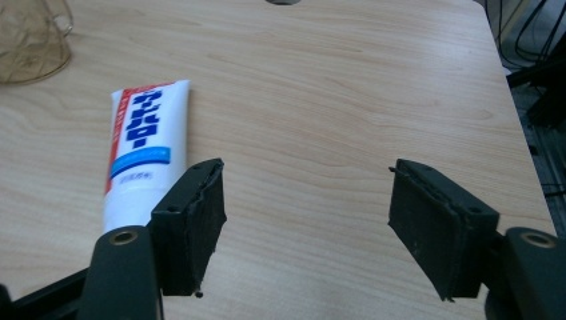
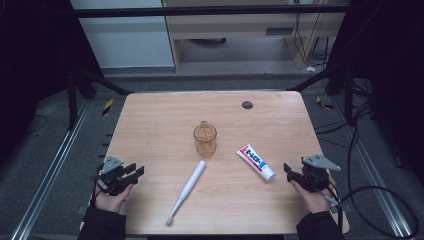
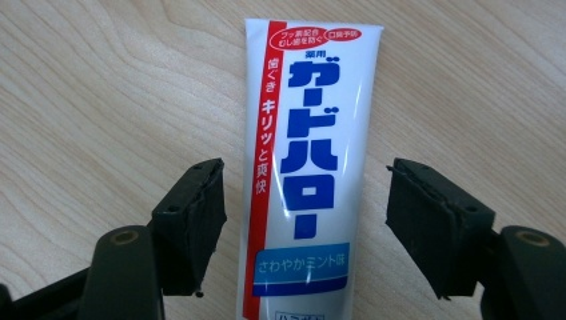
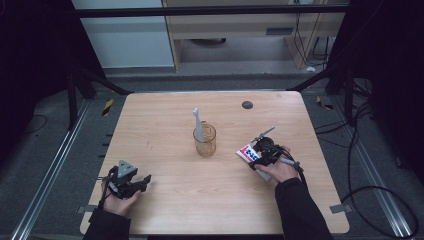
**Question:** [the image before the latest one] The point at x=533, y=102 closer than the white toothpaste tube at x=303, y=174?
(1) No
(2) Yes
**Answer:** 1

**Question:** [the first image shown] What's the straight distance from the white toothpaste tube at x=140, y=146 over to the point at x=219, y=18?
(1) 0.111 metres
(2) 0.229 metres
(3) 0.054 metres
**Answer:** 2

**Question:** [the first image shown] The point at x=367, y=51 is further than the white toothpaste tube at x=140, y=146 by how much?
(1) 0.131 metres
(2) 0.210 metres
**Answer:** 1

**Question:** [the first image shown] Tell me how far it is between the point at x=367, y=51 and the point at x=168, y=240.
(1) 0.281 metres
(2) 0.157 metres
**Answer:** 1

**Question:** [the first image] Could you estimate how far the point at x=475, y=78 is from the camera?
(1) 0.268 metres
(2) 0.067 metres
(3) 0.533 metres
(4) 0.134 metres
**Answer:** 1

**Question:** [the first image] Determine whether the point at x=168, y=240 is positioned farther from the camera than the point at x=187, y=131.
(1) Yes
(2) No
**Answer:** 2

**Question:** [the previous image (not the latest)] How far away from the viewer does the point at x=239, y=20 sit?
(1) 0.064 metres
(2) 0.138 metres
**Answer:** 2

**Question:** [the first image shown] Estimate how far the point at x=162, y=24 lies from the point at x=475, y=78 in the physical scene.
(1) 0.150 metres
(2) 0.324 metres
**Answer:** 2

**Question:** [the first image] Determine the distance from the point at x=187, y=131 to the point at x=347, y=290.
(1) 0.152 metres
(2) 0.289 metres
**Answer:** 1

